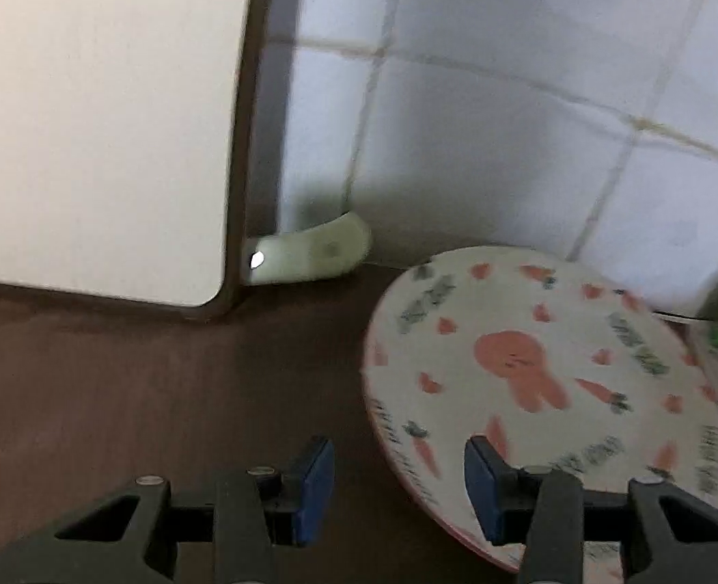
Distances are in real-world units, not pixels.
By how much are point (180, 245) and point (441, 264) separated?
0.133m

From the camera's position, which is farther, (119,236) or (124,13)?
(119,236)

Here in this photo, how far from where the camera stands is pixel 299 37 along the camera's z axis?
22.0 cm

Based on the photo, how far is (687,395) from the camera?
0.796 feet

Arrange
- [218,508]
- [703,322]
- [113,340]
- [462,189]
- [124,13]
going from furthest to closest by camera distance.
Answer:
[703,322] → [462,189] → [113,340] → [124,13] → [218,508]

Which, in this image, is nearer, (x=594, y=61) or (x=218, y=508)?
(x=218, y=508)

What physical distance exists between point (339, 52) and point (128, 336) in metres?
0.168

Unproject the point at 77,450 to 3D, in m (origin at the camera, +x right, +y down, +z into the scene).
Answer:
(-0.117, 0.062, 0.180)

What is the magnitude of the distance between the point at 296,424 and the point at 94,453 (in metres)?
0.088

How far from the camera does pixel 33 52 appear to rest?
0.530 ft

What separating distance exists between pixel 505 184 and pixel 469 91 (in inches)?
2.42

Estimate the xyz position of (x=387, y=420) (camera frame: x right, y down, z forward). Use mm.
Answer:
(10, 48, 189)

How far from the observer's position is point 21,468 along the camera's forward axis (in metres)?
0.167

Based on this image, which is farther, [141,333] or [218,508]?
[141,333]

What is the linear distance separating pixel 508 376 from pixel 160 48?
0.220 meters

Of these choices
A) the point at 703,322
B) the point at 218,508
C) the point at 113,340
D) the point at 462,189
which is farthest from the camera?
the point at 703,322

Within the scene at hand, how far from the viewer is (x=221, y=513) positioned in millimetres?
80

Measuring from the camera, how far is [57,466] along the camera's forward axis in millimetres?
172

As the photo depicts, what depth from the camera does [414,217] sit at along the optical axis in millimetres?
292

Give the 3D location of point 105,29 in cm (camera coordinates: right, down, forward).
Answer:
(-9.9, -10.4, 16.2)

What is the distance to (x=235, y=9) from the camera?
6.51 inches

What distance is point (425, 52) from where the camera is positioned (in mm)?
227

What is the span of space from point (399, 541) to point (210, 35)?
0.678 ft
